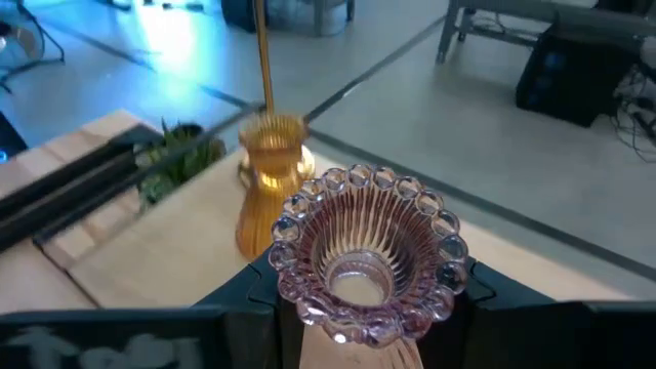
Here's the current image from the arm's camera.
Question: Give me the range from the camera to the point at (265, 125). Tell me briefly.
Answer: The range from the camera to the point at (265, 125) is 0.190 metres.

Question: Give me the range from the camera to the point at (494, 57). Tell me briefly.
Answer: The range from the camera to the point at (494, 57) is 2.766 metres.

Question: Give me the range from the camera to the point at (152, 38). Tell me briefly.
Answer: The range from the camera to the point at (152, 38) is 3.069 metres.

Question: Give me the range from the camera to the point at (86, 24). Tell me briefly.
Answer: The range from the camera to the point at (86, 24) is 3.355 metres.

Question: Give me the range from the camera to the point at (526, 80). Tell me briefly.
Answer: The range from the camera to the point at (526, 80) is 2.114 metres.

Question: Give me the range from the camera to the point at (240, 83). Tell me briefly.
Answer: The range from the camera to the point at (240, 83) is 2.474 metres.

